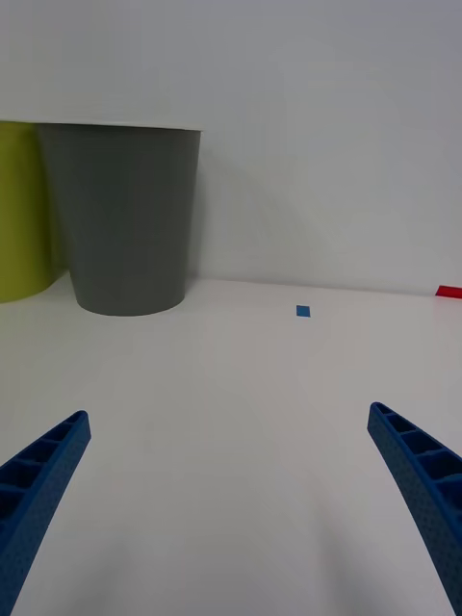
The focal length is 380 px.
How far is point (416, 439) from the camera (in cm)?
12.5
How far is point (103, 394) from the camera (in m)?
0.345
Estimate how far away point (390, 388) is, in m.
0.378
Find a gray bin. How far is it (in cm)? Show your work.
Location: (124, 215)
Endpoints: (113, 314), (119, 126)
Size in the image = sqrt((119 - 113)**2 + (314 - 126)**2) = 188 px
Actual size ~ 22.3 cm
Depth = focal length * actual size / size in the image = 380 * 22.3 / 188 = 45.1 cm
